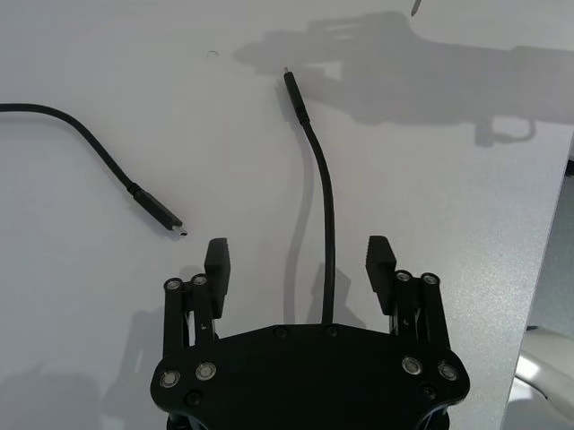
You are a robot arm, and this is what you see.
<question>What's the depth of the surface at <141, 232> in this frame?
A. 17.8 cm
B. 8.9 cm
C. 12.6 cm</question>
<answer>A</answer>
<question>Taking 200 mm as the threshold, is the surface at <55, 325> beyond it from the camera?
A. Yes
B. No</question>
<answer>B</answer>
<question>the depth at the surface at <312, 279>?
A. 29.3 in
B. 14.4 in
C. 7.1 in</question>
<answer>C</answer>
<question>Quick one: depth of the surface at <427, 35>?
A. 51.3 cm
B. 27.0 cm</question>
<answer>B</answer>
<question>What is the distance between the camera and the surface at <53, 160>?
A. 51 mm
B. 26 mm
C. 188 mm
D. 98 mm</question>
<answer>C</answer>
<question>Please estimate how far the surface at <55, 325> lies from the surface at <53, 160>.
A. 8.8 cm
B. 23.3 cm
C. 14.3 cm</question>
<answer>A</answer>
